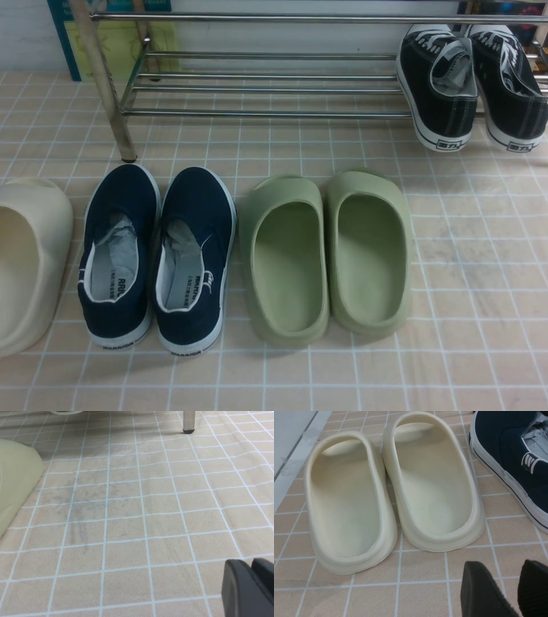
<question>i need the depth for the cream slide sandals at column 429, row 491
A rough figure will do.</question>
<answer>36 cm</answer>
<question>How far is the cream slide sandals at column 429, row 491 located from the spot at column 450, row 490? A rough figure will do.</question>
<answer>3 cm</answer>
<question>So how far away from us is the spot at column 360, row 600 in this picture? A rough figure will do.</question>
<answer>28 cm</answer>
